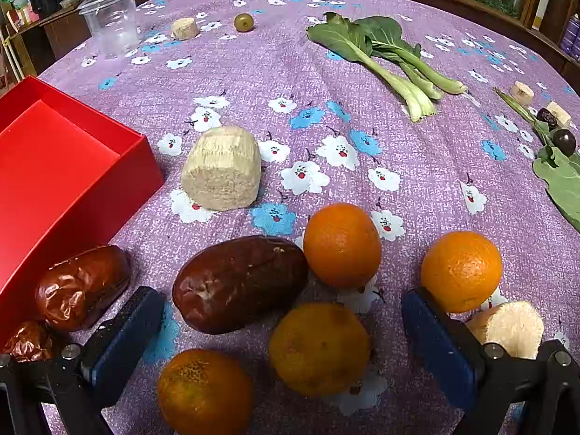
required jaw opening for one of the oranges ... 3 centimetres.
